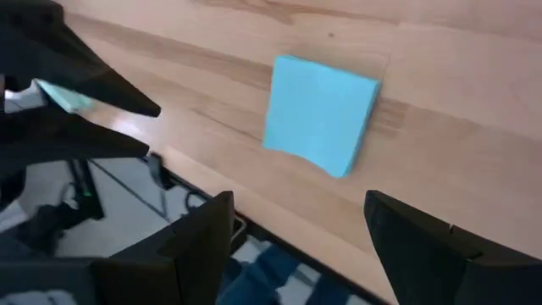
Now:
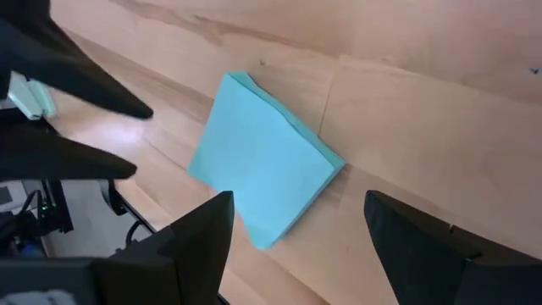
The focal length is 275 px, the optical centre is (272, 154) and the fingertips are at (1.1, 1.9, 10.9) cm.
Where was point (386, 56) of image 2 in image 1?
[441, 19]
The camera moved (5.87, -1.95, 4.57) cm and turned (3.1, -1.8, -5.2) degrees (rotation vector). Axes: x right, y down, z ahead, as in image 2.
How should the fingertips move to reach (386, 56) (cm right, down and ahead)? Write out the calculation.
Same point in image 1: (441, 19)
Lens distortion: small
Without the rotation = (441, 19) rotated by (-3.1, 1.8, 5.2) degrees = (460, 50)
Shift in x = 460 - 386 = 74 px
Pixels from centre = 460 - 272 = 188 px
Depth = (focal length * move right - pixels from centre * move ahead) / shift = (275 * 5.87 - 188 * 4.57) / 74 = (1614.25 - 859.16) / 74 = 755.09 / 74 = 10.2 cm
Right of the camera = (x - centre x) * depth / focal length = (386 - 272) * 10.2 / 275 = 4.2 cm
Down from the camera = (y - centre y) * depth / focal length = (56 - 154) * 10.2 / 275 = -3.6 cm
From the fingertips = (right, down, depth) - fingertips = (4.2, -3.6, 10.2) - (1.1, 1.9, 10.9) = (3.1, -5.5, -0.7) cm
Between the fingers? no
